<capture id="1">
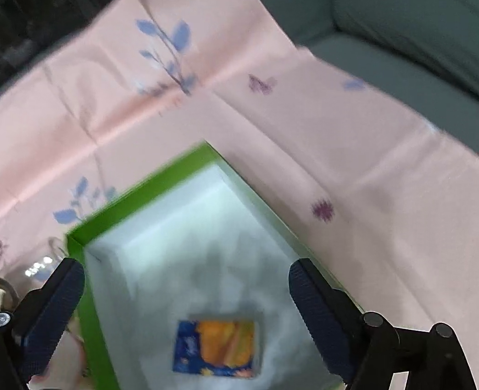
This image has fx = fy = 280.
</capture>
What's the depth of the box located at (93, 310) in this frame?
About 0.238 metres

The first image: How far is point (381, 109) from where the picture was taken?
About 0.386 metres

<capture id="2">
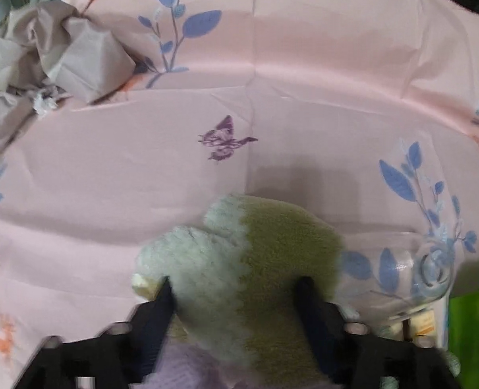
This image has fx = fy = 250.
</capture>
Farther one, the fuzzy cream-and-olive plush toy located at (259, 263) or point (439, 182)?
Point (439, 182)

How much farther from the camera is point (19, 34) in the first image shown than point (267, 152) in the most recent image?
0.520 metres

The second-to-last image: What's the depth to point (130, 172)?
About 0.419 metres

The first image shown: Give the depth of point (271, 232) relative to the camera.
About 0.292 metres

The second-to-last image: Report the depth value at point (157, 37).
About 0.455 metres

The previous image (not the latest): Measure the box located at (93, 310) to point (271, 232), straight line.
About 0.197 metres

